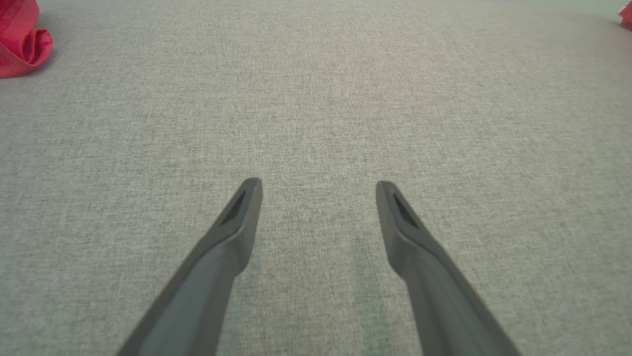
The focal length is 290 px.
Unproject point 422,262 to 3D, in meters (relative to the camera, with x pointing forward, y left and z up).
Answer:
(0.070, -0.026, -0.021)

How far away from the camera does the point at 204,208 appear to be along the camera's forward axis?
12.2cm

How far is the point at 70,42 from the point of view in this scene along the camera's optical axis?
0.19 meters

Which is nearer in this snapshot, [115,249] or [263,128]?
[115,249]

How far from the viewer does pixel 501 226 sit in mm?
132

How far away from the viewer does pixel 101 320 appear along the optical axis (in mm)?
95

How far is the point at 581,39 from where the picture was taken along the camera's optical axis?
279 millimetres

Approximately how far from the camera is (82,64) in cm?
17.4

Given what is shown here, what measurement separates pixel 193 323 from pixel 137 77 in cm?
16.7

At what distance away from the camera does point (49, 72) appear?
0.548 ft

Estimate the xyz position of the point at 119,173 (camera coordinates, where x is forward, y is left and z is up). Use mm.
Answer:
(128, 92, 2)

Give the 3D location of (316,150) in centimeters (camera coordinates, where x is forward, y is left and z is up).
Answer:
(14.6, 0.0, 1.4)

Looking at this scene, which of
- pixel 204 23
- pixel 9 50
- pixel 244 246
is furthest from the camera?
pixel 204 23

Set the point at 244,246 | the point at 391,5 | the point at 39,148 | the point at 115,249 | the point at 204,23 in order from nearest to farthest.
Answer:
the point at 244,246
the point at 115,249
the point at 39,148
the point at 204,23
the point at 391,5

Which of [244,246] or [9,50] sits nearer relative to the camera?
[244,246]

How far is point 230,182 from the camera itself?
0.428 feet

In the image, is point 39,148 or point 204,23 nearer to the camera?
point 39,148

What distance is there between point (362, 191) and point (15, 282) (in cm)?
14.5

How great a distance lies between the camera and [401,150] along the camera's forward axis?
0.15m

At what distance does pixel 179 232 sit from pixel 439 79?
0.19 metres

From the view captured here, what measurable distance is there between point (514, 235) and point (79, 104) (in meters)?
0.23

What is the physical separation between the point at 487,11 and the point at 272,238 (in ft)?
1.13

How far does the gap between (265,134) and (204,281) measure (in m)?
0.10
